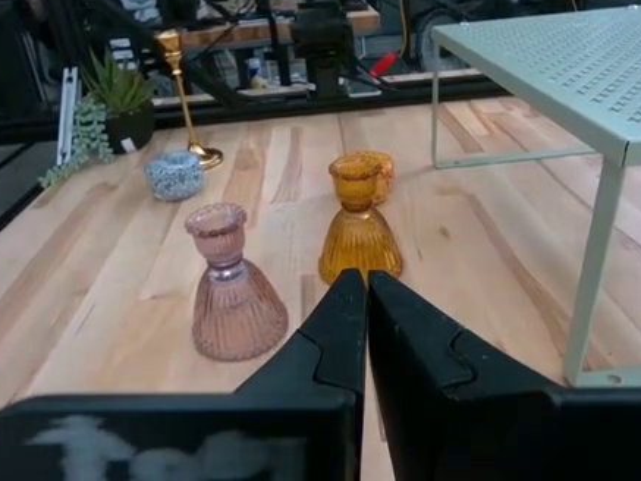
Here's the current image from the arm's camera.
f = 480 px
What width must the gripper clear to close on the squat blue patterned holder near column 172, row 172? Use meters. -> The width of the squat blue patterned holder near column 172, row 172 is 0.056 meters.
